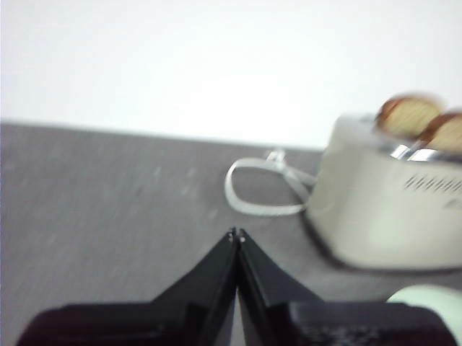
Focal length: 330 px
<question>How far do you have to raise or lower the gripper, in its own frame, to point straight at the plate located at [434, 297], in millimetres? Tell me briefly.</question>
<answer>Move 212 mm down.</answer>
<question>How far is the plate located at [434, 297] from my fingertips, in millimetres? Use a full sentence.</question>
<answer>The plate located at [434, 297] lies roughly 384 mm from the fingertips.</answer>
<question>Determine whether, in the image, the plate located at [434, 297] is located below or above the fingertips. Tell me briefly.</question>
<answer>The plate located at [434, 297] appears below the fingertips in the image.</answer>
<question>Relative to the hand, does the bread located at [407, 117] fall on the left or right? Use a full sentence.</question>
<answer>From the hand's current position, the bread located at [407, 117] is to the right.</answer>
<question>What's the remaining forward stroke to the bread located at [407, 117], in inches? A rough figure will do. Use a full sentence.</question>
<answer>To be level with the bread located at [407, 117], the gripper must still advance 14 in.</answer>
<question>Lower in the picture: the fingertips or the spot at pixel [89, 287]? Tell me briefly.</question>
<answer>The spot at pixel [89, 287] is lower in the picture.</answer>
